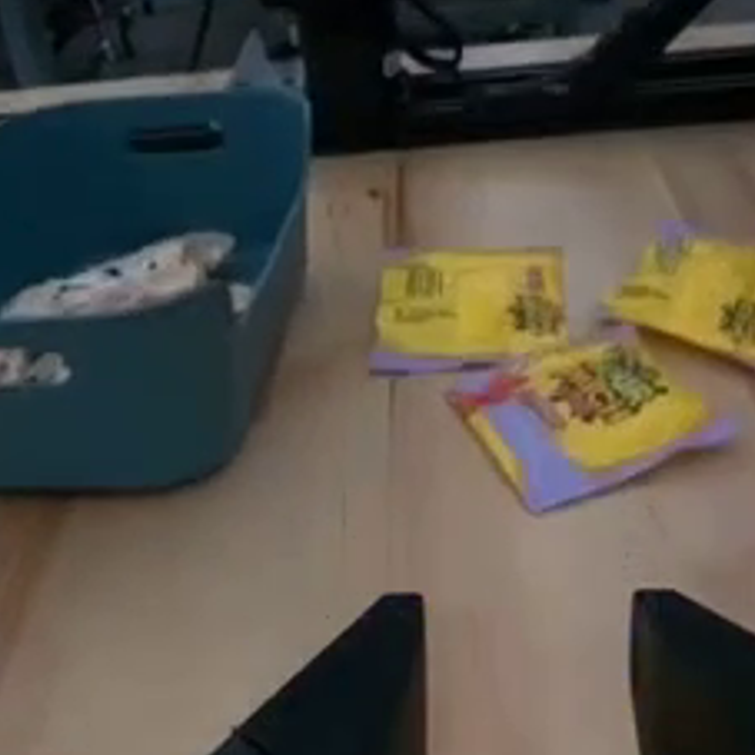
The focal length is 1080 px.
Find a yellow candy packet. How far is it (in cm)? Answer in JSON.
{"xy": [470, 301], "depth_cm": 45.0}
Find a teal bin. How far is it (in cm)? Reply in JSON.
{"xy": [101, 177], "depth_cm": 49.9}
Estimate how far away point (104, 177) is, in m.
0.499
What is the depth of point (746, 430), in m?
0.379
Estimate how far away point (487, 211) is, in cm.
54.3
